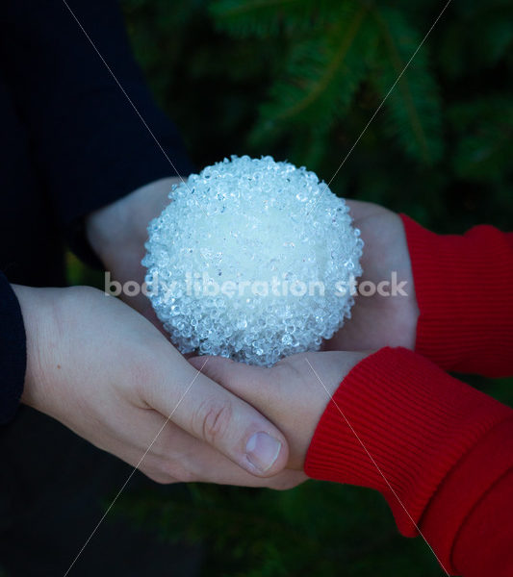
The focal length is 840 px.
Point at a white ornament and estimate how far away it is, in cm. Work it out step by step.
Pixel: (252, 262)
Edge pixels: (148, 283), (360, 238)
Apparent span = √((360 - 148)² + (283 - 238)²) = 217 px
Actual span ≈ 9.8 cm
Depth = focal length × actual span / apparent span = 840 × 9.8 / 217 = 37.9 cm
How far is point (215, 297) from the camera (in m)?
0.375
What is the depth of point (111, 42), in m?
0.460
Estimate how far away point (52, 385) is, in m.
0.376
